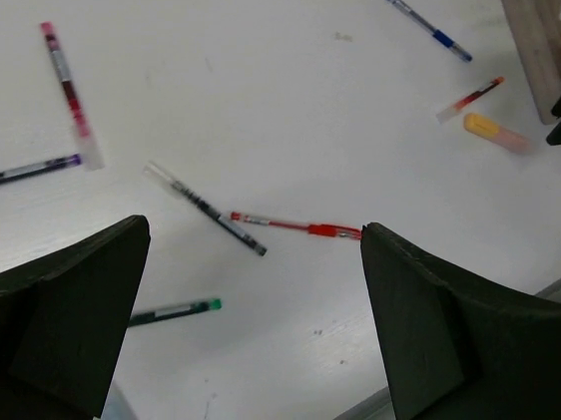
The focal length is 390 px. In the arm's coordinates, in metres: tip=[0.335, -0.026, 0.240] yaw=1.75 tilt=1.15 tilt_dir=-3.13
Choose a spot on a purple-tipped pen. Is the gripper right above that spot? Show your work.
Purple-tipped pen: pixel (14, 173)
Spot straight below the gripper: (176, 257)
Gap right in the image ≈ -0.138 m
Gap up in the image ≈ 0.065 m
Image right, in the arm's axes = (cos(yaw), sin(yaw)) = (cos(1.75), sin(1.75)) = (-0.178, 0.984)
Image up, in the arm's axes = (-sin(yaw), cos(yaw)) = (-0.984, -0.178)
Move = gap right × image right + gap up × image up = -0.138 × (-0.178, 0.984) + 0.065 × (-0.984, -0.178) = (-0.039, -0.147) m
Target = tip + move = (0.335, -0.026) + (-0.039, -0.147) = (0.296, -0.173) m
Distance to move = √((-0.039)² + (-0.147)²) = 0.152 m
Lined up (within 0.02 m)? 0.152 ≥ 0.02, so no
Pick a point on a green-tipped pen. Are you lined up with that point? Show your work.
Green-tipped pen: pixel (174, 311)
Spot straight below the gripper: (176, 257)
Gap right in the image ≈ 0.000 m
Gap up in the image ≈ -0.048 m
Image right, in the arm's axes = (cos(yaw), sin(yaw)) = (cos(1.75), sin(1.75)) = (-0.178, 0.984)
Image up, in the arm's axes = (-sin(yaw), cos(yaw)) = (-0.984, -0.178)
Move = gap right × image right + gap up × image up = 0.000 × (-0.178, 0.984) + (-0.048) × (-0.984, -0.178) = (0.047, 0.009) m
Target = tip + move = (0.335, -0.026) + (0.047, 0.009) = (0.382, -0.017) m
Distance to move = √(0.047² + 0.009²) = 0.048 m
Lined up (within 0.02 m)? 0.048 ≥ 0.02, so no
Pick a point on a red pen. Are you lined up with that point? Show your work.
Red pen: pixel (296, 226)
Spot straight below the gripper: (176, 257)
Gap right in the image ≈ 0.120 m
Gap up in the image ≈ 0.033 m
Image right, in the arm's axes = (cos(yaw), sin(yaw)) = (cos(1.75), sin(1.75)) = (-0.178, 0.984)
Image up, in the arm's axes = (-sin(yaw), cos(yaw)) = (-0.984, -0.178)
Move = gap right × image right + gap up × image up = 0.120 × (-0.178, 0.984) + 0.033 × (-0.984, -0.178) = (-0.054, 0.112) m
Target = tip + move = (0.335, -0.026) + (-0.054, 0.112) = (0.281, 0.086) m
Distance to move = √((-0.054)² + 0.112²) = 0.124 m
Lined up (within 0.02 m)? 0.124 ≥ 0.02, so no
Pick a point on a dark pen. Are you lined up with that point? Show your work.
Dark pen: pixel (207, 209)
Spot straight below the gripper: (176, 257)
Gap right in the image ≈ 0.025 m
Gap up in the image ≈ 0.045 m
Image right, in the arm's axes = (cos(yaw), sin(yaw)) = (cos(1.75), sin(1.75)) = (-0.178, 0.984)
Image up, in the arm's axes = (-sin(yaw), cos(yaw)) = (-0.984, -0.178)
Move = gap right × image right + gap up × image up = 0.025 × (-0.178, 0.984) + 0.045 × (-0.984, -0.178) = (-0.049, 0.017) m
Target = tip + move = (0.335, -0.026) + (-0.049, 0.017) = (0.286, -0.009) m
Distance to move = √((-0.049)² + 0.017²) = 0.052 m
Lined up (within 0.02 m)? 0.052 ≥ 0.02, so no
